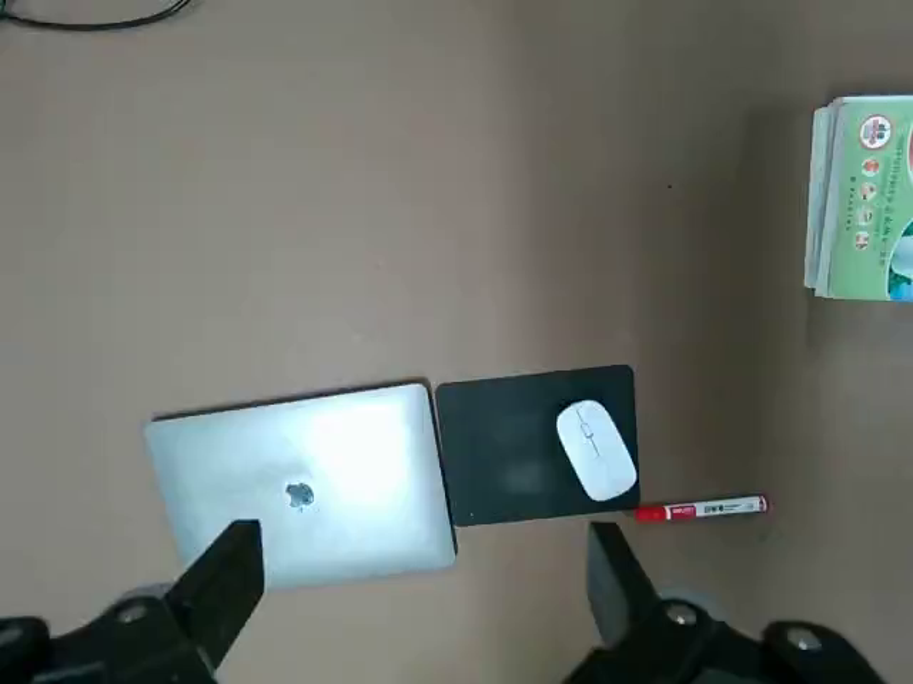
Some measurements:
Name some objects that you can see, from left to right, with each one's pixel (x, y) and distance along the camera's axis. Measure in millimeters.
silver laptop: [340, 488]; 591 mm
black mouse pad: [504, 459]; 591 mm
white computer mouse: [588, 435]; 566 mm
red marker pen: [758, 503]; 595 mm
green tissue pack: [859, 234]; 512 mm

